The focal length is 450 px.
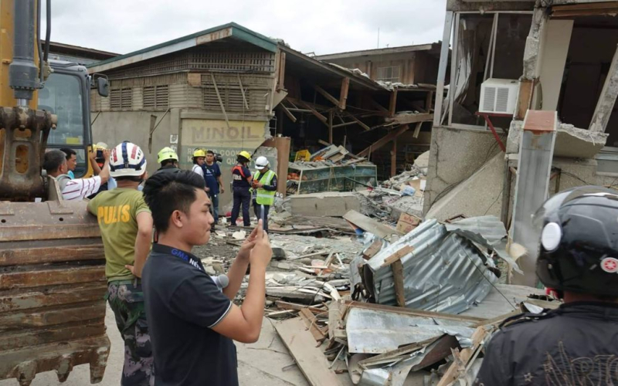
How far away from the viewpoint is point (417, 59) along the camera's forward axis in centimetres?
1942

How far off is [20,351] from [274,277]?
13.3 feet

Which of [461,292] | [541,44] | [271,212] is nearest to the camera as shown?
[461,292]

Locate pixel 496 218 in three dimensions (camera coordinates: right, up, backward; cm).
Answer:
(211, -29, -512)

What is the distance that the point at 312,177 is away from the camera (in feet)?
48.1

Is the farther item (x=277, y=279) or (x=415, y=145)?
(x=415, y=145)

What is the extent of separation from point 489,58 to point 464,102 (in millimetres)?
1273

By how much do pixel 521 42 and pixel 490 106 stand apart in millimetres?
2573

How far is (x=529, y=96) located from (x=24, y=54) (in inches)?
297

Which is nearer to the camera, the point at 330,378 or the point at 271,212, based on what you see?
the point at 330,378

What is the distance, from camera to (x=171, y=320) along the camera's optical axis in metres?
1.71

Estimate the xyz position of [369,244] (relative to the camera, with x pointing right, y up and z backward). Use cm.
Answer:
(82, -69, -613)

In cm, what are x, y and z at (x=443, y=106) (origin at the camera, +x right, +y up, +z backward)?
(294, 190, -992)

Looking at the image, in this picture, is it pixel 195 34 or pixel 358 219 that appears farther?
pixel 195 34

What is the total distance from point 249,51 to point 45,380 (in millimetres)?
10447

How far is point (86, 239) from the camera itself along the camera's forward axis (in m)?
3.22

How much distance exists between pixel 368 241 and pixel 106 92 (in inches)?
193

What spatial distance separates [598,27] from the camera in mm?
11656

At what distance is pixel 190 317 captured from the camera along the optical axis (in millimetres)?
1653

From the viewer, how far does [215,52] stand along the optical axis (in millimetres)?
12805

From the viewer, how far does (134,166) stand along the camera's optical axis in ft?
10.3

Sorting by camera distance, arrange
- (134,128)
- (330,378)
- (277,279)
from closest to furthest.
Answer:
(330,378) → (277,279) → (134,128)

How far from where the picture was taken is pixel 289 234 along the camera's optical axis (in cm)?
1019
